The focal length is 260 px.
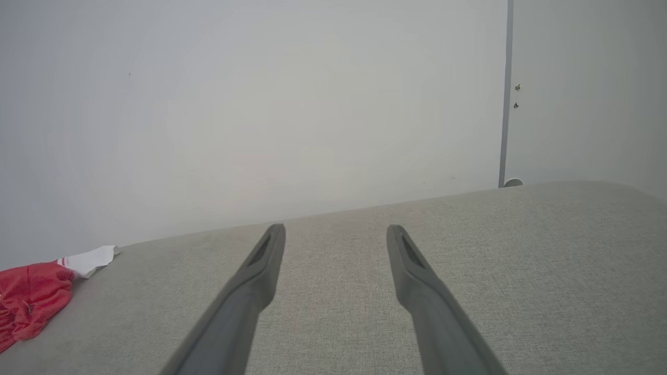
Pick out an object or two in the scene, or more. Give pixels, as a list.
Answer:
- garment (31, 296)

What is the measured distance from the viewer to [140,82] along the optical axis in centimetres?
55.8

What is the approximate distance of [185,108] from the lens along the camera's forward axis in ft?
1.887

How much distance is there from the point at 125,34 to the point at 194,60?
0.156 meters

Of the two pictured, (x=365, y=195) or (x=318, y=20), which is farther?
(x=365, y=195)

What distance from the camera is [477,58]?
47.9 cm

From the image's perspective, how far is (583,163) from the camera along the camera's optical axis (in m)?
0.598

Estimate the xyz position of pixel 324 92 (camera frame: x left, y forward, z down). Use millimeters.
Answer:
(22, 534, -237)

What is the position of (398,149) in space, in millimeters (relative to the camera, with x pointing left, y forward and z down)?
(-141, 575, -128)

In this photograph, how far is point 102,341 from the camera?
0.298m

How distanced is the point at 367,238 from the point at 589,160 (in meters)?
0.625

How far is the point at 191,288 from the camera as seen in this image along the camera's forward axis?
0.349 m

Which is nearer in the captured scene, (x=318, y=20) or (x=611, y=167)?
(x=318, y=20)

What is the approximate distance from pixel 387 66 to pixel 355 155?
189mm

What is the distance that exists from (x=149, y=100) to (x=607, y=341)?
0.817m

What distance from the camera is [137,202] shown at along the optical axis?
716mm

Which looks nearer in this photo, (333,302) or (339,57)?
(333,302)

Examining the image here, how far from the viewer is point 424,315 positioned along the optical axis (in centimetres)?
7.3
